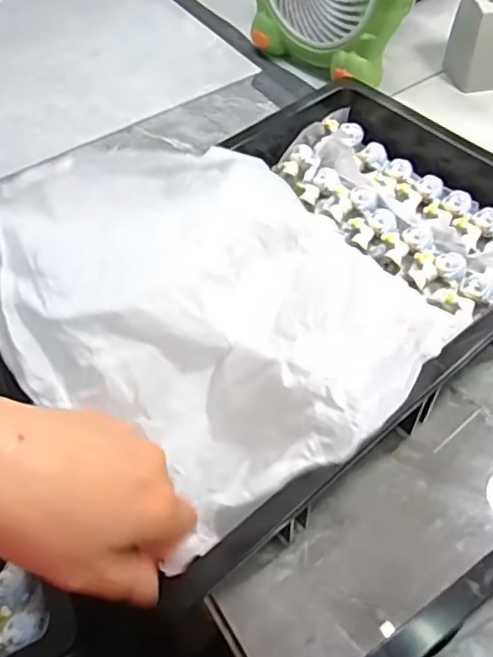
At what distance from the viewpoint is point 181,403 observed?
0.374 metres

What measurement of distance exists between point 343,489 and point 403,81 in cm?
50.5

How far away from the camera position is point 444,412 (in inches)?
18.08

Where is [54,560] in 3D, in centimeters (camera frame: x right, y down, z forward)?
(-7.3, 8.8, 22.5)

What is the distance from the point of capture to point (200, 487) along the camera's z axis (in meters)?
0.348

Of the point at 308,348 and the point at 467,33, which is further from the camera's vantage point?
the point at 467,33

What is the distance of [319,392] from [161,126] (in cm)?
46.7

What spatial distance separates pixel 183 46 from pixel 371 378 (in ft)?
2.006

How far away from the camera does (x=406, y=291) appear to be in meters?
0.443

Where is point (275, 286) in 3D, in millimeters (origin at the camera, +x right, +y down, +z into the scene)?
(20, -29, 406)

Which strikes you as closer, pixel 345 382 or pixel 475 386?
pixel 345 382

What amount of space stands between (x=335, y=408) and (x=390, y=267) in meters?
0.209

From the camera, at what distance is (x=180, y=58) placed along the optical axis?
76.3 centimetres

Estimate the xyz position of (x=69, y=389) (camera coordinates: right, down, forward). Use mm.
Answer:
(-106, 36, 353)

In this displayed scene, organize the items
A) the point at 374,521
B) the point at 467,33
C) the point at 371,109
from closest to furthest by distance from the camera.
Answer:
the point at 374,521 → the point at 371,109 → the point at 467,33

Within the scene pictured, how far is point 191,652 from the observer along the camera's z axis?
0.575m

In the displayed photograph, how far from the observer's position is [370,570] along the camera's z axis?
0.401 m

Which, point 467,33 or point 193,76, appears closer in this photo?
point 467,33

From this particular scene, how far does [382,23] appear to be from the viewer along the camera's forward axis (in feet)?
2.023

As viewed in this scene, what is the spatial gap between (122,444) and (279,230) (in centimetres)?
24.6

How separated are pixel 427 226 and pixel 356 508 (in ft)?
0.812

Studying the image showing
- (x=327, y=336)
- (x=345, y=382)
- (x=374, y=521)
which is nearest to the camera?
(x=345, y=382)

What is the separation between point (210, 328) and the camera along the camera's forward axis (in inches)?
14.91
